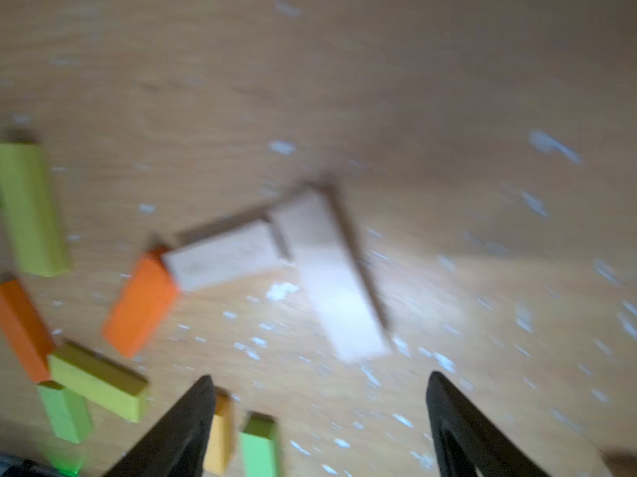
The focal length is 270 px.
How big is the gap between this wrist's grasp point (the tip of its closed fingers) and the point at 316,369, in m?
0.085

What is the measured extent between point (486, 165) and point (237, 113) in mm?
125

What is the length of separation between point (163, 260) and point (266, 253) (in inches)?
2.91

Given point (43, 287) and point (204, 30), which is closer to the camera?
point (204, 30)

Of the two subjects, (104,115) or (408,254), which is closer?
(408,254)

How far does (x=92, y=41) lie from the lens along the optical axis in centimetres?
15.0

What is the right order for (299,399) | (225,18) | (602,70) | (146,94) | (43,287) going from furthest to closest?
(43,287)
(299,399)
(146,94)
(225,18)
(602,70)

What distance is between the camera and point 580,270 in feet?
0.409

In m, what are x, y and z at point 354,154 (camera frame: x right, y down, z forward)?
(0.018, -0.039, 0.134)

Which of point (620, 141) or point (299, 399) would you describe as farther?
point (299, 399)

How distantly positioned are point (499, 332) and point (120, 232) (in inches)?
9.50

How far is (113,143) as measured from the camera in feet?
0.542

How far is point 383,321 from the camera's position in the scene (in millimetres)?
155

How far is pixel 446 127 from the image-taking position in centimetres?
12.2

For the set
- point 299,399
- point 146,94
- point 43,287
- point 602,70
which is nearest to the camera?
point 602,70

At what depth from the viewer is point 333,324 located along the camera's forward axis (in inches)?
5.99

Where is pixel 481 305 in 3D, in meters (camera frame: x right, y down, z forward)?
(0.083, 0.032, 0.139)

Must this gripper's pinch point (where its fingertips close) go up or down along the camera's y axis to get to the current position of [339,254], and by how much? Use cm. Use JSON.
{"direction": "up", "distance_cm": 4.2}

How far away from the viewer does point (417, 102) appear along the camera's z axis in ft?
0.399

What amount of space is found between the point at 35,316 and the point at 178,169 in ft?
0.665

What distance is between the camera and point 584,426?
5.65 inches

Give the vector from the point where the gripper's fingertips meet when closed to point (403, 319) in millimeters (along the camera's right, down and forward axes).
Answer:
(49, -8, 56)

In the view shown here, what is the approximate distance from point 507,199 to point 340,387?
5.44 inches

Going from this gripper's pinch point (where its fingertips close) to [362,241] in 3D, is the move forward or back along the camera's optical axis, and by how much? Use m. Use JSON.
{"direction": "forward", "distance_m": 0.050}

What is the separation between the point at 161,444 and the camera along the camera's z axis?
6.5 cm

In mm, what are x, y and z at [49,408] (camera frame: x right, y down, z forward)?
(-247, 146, 241)

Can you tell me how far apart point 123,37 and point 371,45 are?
137 millimetres
